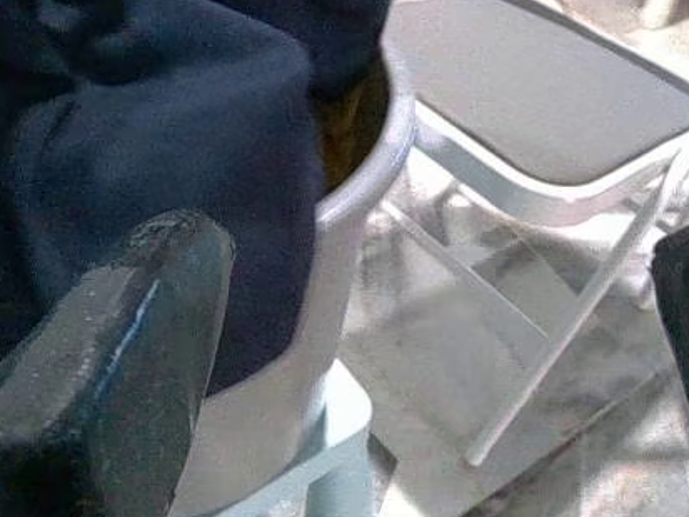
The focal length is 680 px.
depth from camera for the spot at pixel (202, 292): 0.093 meters.
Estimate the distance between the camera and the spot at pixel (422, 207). 1.164 meters.
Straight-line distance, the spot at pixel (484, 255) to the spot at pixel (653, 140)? 0.465 meters.
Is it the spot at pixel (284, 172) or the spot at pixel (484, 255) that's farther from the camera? The spot at pixel (484, 255).
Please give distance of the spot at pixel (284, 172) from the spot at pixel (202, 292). 0.155 meters.
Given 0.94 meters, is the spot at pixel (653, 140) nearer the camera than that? Yep.
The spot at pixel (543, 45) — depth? 0.786 meters.
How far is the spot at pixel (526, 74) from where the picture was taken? 0.730 meters.
